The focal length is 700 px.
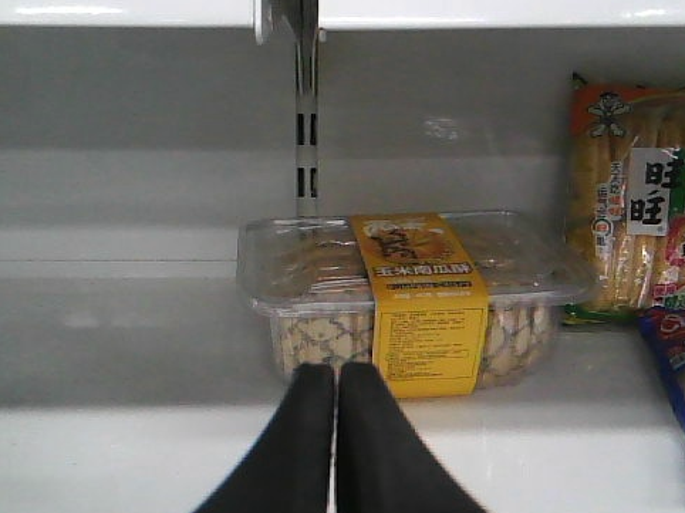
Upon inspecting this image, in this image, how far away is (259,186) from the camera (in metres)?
0.64

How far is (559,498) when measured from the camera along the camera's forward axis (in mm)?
409

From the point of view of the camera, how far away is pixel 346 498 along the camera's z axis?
0.10m

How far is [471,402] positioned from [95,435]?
250mm

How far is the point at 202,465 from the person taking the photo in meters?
0.43

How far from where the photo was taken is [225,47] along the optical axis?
1.925ft

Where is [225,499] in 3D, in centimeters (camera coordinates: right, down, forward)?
(-1.3, 2.6, 7.6)

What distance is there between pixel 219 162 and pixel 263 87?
0.263 ft

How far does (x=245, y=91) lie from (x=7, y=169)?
0.23 metres

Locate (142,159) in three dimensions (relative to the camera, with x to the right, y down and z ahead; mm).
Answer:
(-179, -87, 628)

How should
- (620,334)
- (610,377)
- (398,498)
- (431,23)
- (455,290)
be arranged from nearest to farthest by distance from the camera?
(398,498) < (431,23) < (455,290) < (610,377) < (620,334)

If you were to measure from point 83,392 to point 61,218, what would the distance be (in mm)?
213

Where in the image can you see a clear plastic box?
[402, 296]

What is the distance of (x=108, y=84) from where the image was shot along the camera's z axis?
0.60 meters

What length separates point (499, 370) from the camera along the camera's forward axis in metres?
0.48

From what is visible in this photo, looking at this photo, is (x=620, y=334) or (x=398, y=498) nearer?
(x=398, y=498)

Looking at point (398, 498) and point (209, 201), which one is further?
point (209, 201)

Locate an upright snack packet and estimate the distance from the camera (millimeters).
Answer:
(644, 198), 567 millimeters

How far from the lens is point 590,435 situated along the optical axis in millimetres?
458
